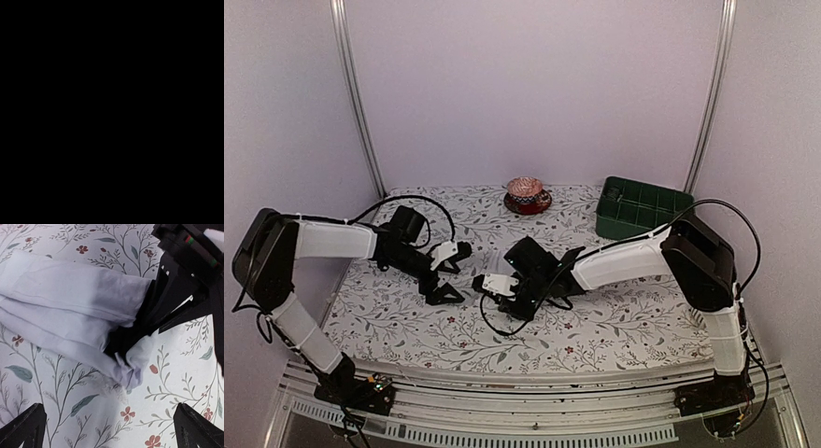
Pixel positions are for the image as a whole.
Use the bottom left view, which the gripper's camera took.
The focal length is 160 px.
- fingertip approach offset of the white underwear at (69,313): 3.4 in
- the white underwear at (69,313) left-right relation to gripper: left
